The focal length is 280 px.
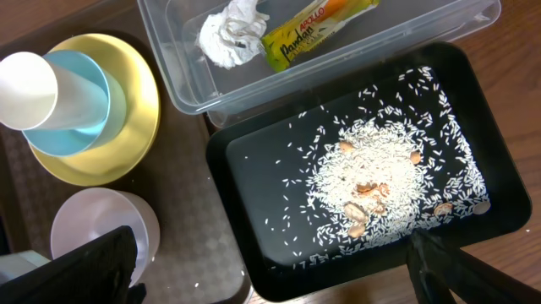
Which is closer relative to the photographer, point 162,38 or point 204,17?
point 162,38

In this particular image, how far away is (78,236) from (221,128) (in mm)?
220

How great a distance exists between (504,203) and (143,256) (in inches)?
15.48

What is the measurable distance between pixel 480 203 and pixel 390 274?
120 millimetres

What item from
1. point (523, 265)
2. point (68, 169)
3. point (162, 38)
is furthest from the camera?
point (68, 169)

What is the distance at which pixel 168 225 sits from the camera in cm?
33.3

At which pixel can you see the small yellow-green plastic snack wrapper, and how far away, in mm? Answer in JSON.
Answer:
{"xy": [317, 30], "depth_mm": 288}

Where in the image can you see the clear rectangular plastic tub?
[177, 80]

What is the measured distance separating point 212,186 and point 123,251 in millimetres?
238

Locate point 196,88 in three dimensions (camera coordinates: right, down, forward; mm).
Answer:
(-74, -65, 286)

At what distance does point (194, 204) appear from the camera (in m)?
0.328

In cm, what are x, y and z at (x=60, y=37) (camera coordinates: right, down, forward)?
(-27.5, -15.0, 36.0)

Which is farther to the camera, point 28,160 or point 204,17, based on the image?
point 28,160

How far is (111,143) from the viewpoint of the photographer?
34.1cm

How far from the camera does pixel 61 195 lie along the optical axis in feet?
1.168

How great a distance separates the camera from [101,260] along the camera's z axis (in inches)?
3.01

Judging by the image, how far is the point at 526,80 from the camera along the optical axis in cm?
28.0

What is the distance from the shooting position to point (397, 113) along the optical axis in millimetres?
295

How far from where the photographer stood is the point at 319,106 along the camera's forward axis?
308 mm
